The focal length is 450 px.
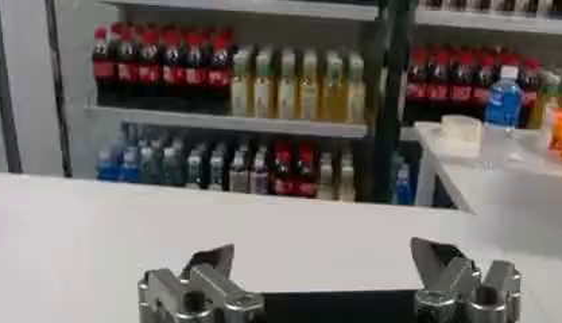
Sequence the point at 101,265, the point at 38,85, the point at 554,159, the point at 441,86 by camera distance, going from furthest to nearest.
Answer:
the point at 38,85
the point at 441,86
the point at 554,159
the point at 101,265

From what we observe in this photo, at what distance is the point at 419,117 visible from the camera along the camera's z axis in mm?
1381

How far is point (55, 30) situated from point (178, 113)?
0.40 m

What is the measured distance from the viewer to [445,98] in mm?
1354

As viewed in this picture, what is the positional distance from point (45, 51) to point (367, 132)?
147.9 centimetres

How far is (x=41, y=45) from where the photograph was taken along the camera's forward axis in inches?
78.36

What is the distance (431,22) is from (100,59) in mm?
1021

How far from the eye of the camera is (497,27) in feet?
4.26

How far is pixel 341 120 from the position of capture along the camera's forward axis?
139.7 centimetres

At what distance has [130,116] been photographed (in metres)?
1.42

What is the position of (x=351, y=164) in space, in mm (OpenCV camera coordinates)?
(237, 11, 1486)

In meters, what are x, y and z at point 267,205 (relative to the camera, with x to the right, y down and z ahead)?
(-0.019, 0.065, 0.674)

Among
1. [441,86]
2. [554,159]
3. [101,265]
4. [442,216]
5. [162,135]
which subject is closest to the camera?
[101,265]

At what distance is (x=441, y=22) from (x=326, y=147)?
22.25 inches

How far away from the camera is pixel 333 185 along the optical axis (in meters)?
1.48

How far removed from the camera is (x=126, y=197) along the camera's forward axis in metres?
0.68

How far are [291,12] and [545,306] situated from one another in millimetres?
1061

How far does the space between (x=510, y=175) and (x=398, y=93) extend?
1.540ft

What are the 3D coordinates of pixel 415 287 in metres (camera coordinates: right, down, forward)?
(0.152, 0.142, 0.493)

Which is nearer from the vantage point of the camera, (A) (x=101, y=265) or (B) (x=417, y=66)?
(A) (x=101, y=265)

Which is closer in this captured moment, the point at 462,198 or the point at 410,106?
the point at 462,198

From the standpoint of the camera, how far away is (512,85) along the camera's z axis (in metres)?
0.85

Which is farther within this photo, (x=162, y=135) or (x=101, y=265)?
(x=162, y=135)
